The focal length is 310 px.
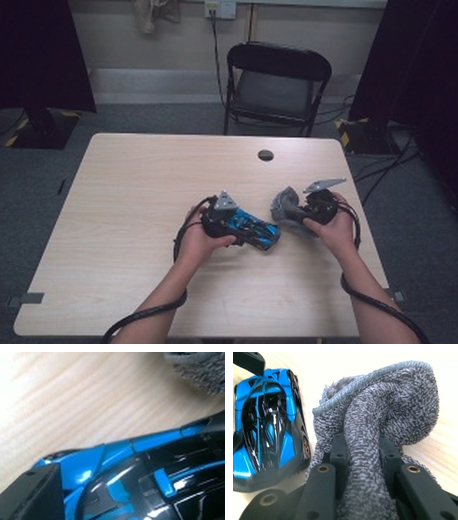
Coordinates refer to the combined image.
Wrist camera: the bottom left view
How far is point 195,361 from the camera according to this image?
0.152 metres

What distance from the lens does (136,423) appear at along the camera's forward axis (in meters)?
0.167

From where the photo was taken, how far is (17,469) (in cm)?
14.6

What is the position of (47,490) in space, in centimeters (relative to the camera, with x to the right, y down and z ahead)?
(-1.7, 1.5, 8.1)

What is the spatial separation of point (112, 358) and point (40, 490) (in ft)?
0.463

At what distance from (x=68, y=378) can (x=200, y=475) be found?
10.9 cm

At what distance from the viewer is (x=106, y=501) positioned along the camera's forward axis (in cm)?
10.8

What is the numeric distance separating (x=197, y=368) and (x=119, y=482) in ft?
0.261

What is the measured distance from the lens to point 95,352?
0.206 meters

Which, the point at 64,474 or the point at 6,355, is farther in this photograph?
the point at 6,355

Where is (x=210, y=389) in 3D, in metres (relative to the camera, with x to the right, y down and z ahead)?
(0.053, -0.025, 0.164)

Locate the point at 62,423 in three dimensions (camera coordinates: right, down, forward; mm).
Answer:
(-25, -6, 166)

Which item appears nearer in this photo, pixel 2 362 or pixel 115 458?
pixel 115 458

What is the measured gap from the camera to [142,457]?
117 millimetres

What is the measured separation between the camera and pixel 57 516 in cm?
8.6

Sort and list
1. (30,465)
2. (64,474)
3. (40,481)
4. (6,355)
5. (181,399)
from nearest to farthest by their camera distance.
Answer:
1. (40,481)
2. (64,474)
3. (30,465)
4. (181,399)
5. (6,355)

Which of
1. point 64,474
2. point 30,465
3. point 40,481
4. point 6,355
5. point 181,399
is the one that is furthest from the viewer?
point 6,355

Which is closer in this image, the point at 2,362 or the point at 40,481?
the point at 40,481

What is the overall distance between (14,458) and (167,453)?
7.5 centimetres

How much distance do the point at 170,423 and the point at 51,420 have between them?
6.4cm

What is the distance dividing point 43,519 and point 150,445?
0.057 meters

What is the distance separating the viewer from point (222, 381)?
0.159 m

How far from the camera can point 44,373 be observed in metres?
0.191
